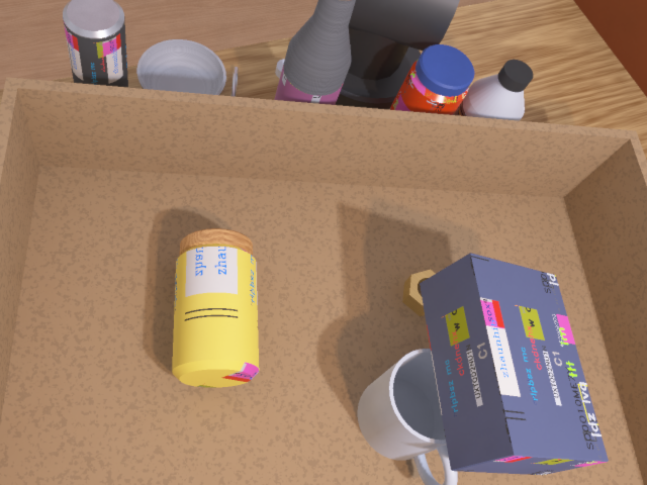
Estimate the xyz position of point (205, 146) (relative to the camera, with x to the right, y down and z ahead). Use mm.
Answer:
(-114, -94, 604)

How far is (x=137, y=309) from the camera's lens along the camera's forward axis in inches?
22.44

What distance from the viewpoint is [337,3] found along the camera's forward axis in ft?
1.678

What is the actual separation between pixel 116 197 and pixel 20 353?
17.4cm

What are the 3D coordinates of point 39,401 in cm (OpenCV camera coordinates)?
(-23.8, 13.3, 51.5)

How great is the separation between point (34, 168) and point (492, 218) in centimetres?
48.3

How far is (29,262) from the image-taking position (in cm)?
56.5

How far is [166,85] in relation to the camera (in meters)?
0.689

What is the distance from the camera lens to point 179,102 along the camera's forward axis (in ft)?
1.783

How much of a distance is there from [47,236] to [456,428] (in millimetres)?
401

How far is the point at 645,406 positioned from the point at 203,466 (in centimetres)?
41.7

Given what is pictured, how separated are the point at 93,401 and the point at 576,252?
1.740 feet

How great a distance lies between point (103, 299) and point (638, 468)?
530 millimetres

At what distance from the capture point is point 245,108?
55.8cm

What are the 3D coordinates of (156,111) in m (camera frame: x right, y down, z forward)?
(-0.149, -0.116, 0.552)

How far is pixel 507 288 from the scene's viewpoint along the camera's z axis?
0.498 metres

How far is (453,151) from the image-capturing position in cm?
64.5

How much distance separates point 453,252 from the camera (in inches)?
26.79
